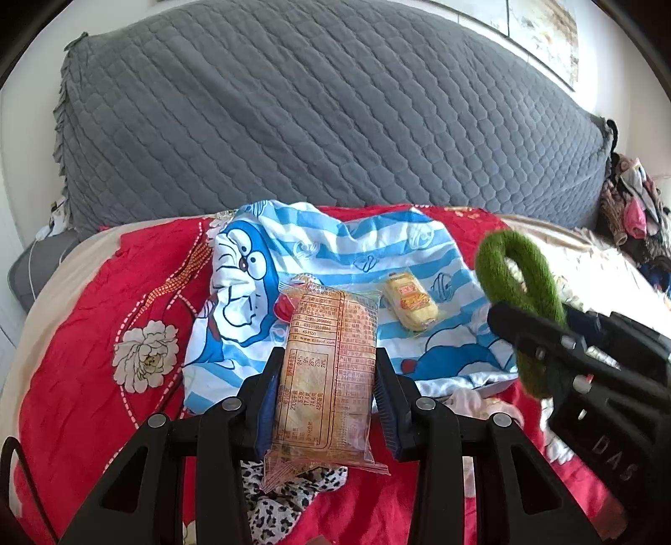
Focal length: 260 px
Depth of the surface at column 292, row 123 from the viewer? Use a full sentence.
In camera coordinates, the surface at column 292, row 123 has a depth of 44.8cm.
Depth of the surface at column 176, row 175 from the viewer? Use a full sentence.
In camera coordinates, the surface at column 176, row 175 has a depth of 44.9cm.
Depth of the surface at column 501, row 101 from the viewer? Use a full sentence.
In camera coordinates, the surface at column 501, row 101 has a depth of 45.5cm.
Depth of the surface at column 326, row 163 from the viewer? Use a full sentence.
In camera coordinates, the surface at column 326, row 163 has a depth of 50.6cm.
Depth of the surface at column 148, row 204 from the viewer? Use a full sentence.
In camera coordinates, the surface at column 148, row 204 has a depth of 46.1cm.
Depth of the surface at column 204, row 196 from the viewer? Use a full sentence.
In camera coordinates, the surface at column 204, row 196 has a depth of 49.1cm.
